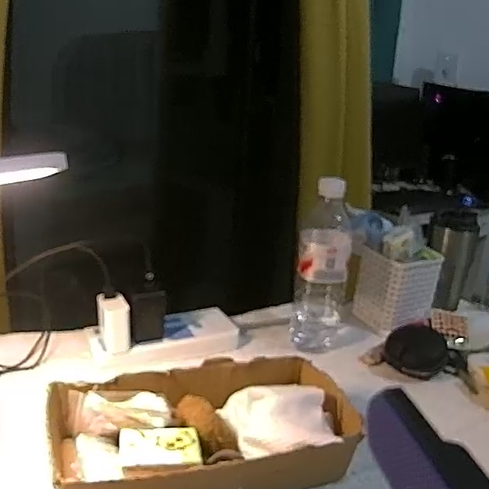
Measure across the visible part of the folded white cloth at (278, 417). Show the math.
Real size: about 8.7 cm
Opposite edges: (230, 427), (325, 408)
Apparent size = sqrt((325 - 230)^2 + (427 - 408)^2) = 97 px
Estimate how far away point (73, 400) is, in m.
0.412
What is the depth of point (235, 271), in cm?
128.6
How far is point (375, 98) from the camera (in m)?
1.601
